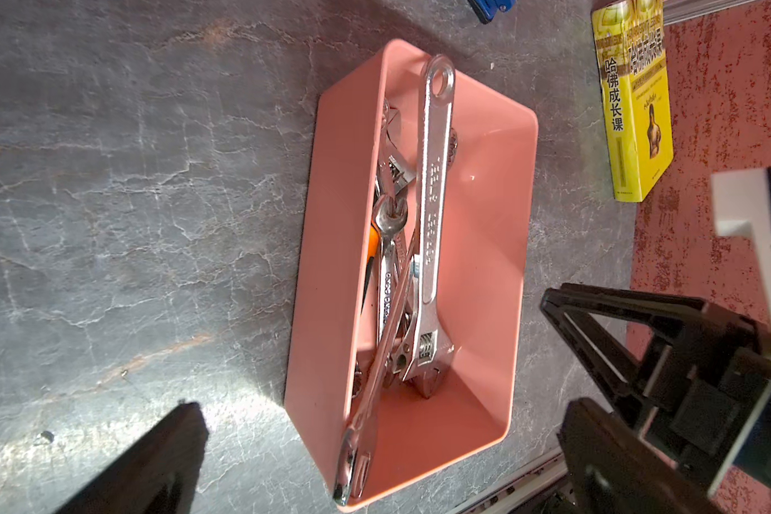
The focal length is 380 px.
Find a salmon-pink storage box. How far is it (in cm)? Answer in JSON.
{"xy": [430, 433], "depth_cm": 26.6}
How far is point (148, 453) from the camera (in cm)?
7.5
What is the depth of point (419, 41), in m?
0.326
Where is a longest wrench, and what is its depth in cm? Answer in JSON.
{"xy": [423, 354], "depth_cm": 29.2}
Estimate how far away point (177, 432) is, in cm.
8.3
